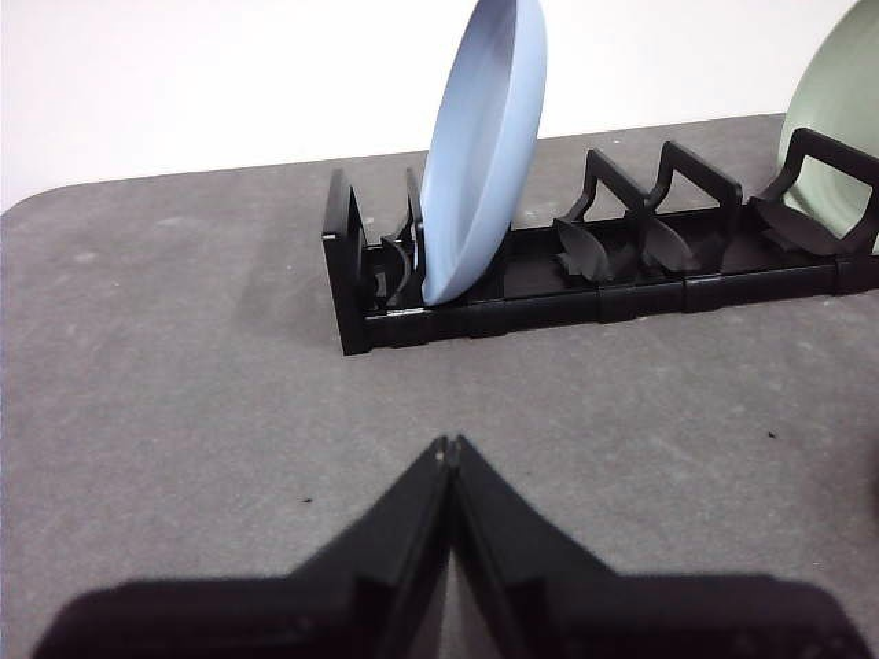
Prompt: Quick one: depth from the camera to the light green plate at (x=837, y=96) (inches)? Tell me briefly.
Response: 18.0 inches or so.

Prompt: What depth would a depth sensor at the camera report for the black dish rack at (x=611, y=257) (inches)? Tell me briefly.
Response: 17.0 inches.

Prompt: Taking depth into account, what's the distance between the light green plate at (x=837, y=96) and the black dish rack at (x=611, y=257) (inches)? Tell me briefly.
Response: Looks like 8.3 inches.

